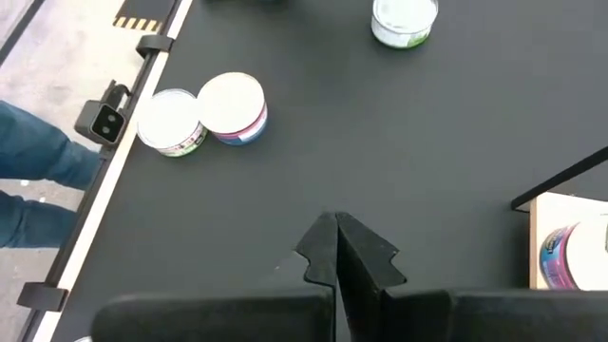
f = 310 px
Quick check: how far is pixel (357, 23) from pixel (139, 49)? (Unit: centimeters) Tell me briefly.
About 34.4 cm, straight-line.
What's the range from the camera to pixel (357, 23)? (Unit: centimeters) Tell me briefly.
45.6 cm from the camera.
Report the point-to-point distance between pixel (83, 67) and pixel (525, 262). (Unit: centimeters) Answer in a sentence.
I'd say 198.4 cm.
